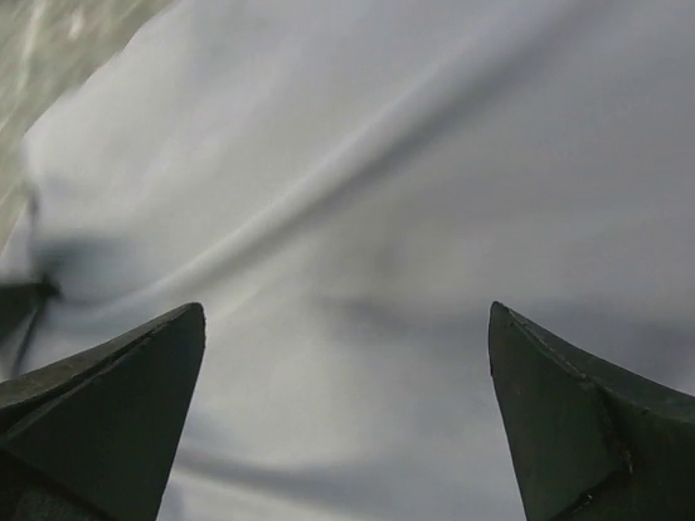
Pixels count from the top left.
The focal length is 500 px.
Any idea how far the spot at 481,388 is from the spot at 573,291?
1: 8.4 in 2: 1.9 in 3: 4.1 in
2
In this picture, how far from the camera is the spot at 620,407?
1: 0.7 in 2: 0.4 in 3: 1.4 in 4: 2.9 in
4
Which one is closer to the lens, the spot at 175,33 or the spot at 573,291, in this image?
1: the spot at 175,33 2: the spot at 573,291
2
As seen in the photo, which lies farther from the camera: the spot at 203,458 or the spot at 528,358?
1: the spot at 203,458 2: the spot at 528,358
1
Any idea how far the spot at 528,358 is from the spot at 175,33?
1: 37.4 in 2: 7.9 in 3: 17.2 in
2
